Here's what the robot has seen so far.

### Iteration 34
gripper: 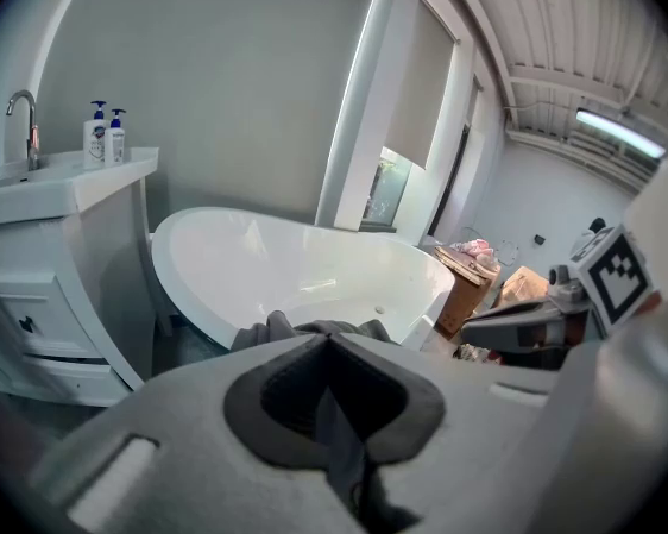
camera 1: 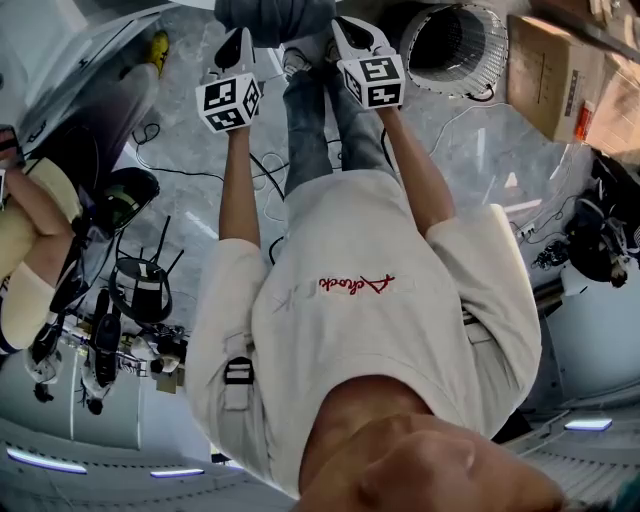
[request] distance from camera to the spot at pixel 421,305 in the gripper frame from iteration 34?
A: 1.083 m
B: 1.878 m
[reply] A

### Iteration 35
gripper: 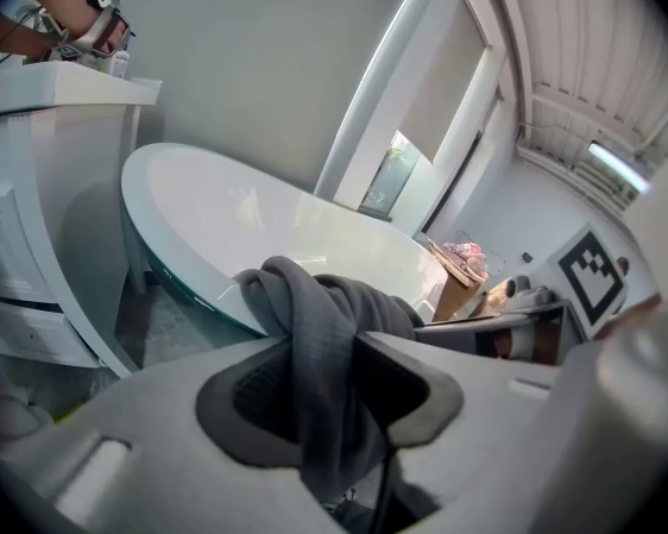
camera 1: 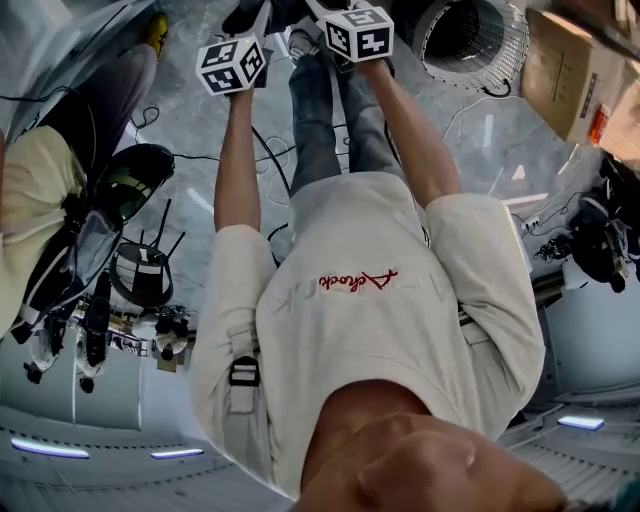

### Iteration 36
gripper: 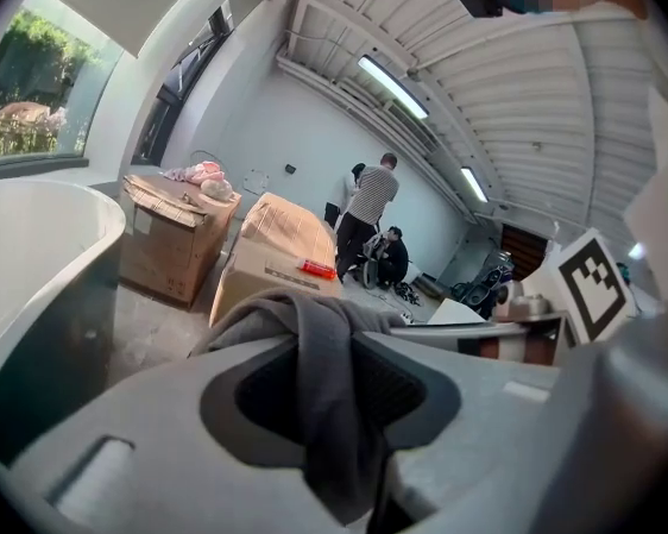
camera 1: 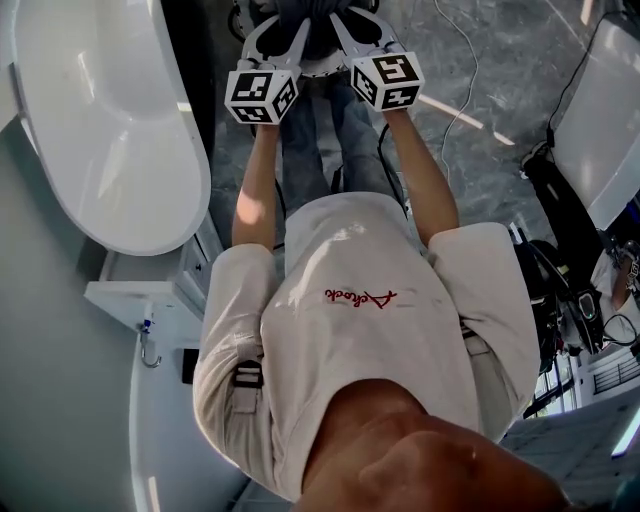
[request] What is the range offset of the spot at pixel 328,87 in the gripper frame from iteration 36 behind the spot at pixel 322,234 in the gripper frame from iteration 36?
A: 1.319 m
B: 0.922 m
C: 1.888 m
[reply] B
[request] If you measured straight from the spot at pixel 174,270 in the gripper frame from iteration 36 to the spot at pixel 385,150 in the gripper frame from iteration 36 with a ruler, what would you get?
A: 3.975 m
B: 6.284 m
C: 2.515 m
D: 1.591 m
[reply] A
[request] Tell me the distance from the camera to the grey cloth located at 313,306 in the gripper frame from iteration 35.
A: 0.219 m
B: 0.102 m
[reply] B
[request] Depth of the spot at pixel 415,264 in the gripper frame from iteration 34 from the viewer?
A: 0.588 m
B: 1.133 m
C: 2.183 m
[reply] B
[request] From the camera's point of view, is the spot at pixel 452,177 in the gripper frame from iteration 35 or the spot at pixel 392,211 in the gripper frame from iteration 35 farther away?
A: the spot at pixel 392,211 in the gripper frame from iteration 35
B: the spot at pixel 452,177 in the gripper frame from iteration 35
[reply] A
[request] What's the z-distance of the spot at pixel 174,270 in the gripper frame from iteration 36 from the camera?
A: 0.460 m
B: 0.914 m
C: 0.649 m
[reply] C
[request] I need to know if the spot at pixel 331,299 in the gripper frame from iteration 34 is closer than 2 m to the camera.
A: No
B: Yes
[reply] B
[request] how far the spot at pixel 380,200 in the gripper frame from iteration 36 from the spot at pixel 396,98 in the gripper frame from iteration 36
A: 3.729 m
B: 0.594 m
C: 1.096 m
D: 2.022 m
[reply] D
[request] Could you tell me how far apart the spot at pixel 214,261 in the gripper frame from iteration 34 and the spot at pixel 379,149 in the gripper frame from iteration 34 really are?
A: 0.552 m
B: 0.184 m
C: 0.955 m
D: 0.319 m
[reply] C
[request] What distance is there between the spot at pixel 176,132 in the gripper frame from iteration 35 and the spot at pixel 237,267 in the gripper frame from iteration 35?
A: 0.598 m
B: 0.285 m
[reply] A
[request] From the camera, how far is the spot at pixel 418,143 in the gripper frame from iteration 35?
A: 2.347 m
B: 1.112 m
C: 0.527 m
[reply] B
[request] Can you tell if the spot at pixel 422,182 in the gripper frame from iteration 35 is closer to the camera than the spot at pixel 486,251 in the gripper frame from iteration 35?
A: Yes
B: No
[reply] A
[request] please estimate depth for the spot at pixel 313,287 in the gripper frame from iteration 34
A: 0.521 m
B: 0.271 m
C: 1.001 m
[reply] C
